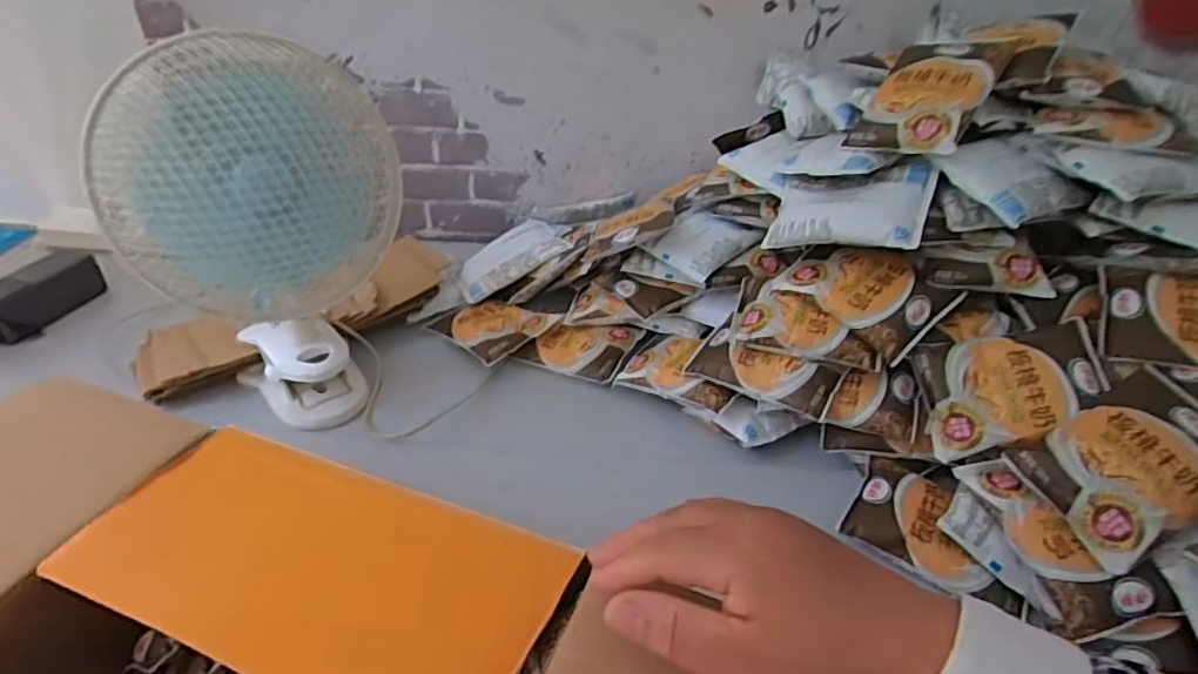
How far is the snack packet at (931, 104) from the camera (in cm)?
59.4
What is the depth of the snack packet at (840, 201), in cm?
60.3
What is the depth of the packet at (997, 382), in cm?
53.6
